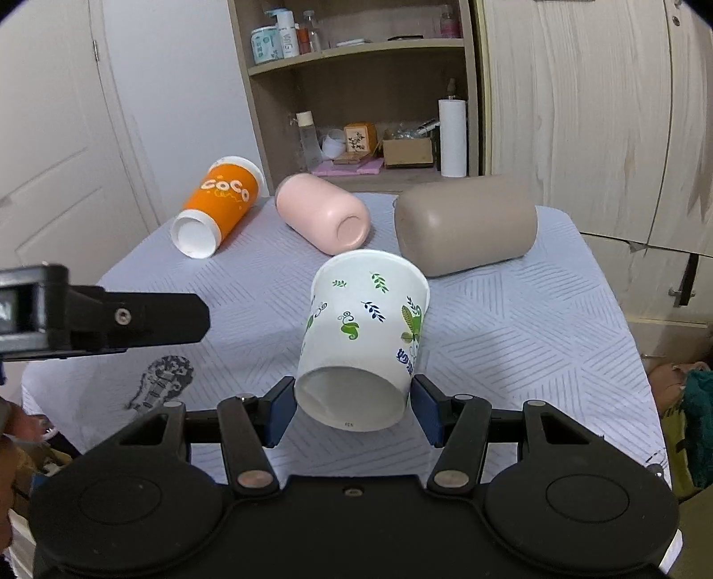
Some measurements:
Input: With a dark bar growing down from the image's top, would the orange paper cup at pixel (234, 181) stay uncovered longer than the white paper cup at pixel (370, 298)? Answer in JSON.
Output: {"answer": "no"}
Input: If the photo were cut vertically halfway between the white paper cup at pixel (370, 298) and the orange paper cup at pixel (234, 181), would the white paper cup at pixel (370, 298) be on the right or left piece? Answer in JSON.
Output: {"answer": "right"}
Input: If the white paper cup at pixel (370, 298) were nudged slightly to the right in the image, would the gap between it and the orange paper cup at pixel (234, 181) in the photo shrink? Answer in JSON.
Output: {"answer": "no"}
